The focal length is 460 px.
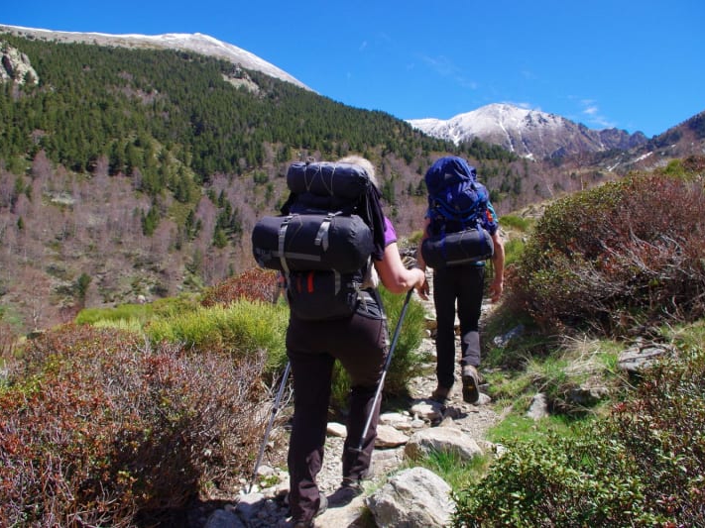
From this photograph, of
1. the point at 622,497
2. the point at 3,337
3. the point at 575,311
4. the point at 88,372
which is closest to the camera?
the point at 622,497

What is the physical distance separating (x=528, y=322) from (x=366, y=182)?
3701 mm

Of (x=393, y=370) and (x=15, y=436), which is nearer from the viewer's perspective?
(x=15, y=436)

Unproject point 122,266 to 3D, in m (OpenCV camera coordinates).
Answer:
(-35.83, 0.46, 71.83)

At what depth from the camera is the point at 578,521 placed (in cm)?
144

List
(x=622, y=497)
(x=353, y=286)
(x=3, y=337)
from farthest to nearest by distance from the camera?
(x=3, y=337) → (x=353, y=286) → (x=622, y=497)

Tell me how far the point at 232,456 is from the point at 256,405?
0.40 metres

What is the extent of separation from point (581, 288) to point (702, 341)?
1194 millimetres

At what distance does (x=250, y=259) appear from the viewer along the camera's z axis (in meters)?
12.5

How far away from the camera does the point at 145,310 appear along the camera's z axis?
10852 mm

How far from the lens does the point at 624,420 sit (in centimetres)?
191

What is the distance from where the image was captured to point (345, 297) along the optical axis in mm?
1992

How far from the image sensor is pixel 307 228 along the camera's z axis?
196 cm

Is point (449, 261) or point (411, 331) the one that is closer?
point (449, 261)

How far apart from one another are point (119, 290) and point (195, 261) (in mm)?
12605

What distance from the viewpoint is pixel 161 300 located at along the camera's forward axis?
11004 mm

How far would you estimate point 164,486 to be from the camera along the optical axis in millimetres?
2350

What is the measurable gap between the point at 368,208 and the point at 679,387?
167 cm

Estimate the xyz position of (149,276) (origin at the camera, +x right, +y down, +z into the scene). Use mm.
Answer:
(-31521, 1996, 71459)

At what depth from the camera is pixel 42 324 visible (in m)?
46.9

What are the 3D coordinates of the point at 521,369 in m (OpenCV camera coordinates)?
(1.58, 0.99, 4.27)

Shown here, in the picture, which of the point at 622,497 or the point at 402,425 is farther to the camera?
the point at 402,425

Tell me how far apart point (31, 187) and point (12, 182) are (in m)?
2.65
